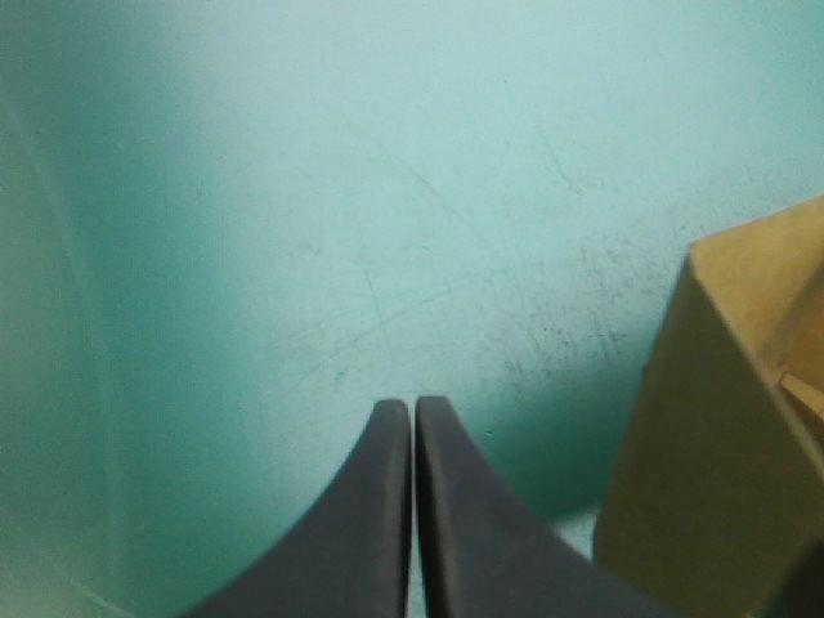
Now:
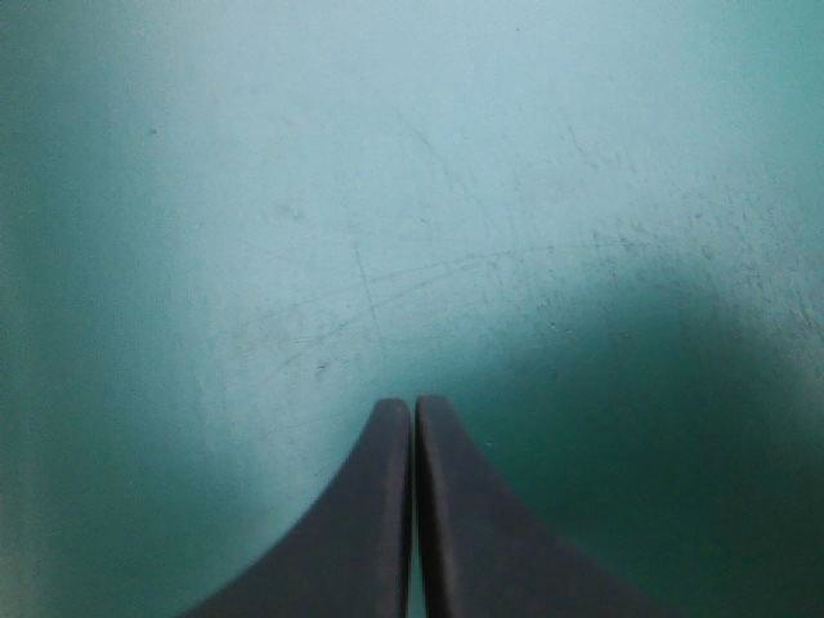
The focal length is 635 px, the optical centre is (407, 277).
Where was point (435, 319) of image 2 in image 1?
[437, 330]
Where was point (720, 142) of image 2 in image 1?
[702, 159]
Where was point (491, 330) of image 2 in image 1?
[488, 337]
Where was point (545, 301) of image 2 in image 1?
[537, 310]
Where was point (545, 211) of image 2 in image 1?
[534, 233]
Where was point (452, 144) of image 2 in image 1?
[448, 182]
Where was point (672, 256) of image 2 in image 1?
[658, 264]
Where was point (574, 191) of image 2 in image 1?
[562, 213]
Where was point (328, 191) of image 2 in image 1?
[343, 229]
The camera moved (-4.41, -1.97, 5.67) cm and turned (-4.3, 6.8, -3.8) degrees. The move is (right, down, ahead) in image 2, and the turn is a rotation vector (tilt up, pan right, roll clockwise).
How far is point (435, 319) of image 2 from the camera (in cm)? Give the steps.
In image 1: (437, 330)
Lens distortion: small
With the camera's turn undone = (437, 330) rotated by (4.3, -6.8, 3.8) degrees = (360, 282)
Parallax in x = 360 − 435 = -75 px
Pixels from centre = 360 − 407 = -47 px
Depth = (focal length × move right − pixels from centre × move ahead) / parallax = (635 × (-4.41) − (-47) × 5.67) / (-75) = (-2800.35 − (-266.49)) / (-75) = -2533.86 / (-75) = 33.8 cm
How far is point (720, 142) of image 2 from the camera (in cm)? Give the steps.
In image 1: (702, 159)
Lens distortion: small
With the camera's turn undone = (702, 159) rotated by (4.3, -6.8, 3.8) degrees = (627, 133)
Parallax in x = 627 − 720 = -93 px
Pixels from centre = 627 − 407 = 220 px
Depth = (focal length × move right − pixels from centre × move ahead) / parallax = (635 × (-4.41) − 220 × 5.67) / (-93) = (-2800.35 − 1247.4) / (-93) = -4047.75 / (-93) = 43.5 cm
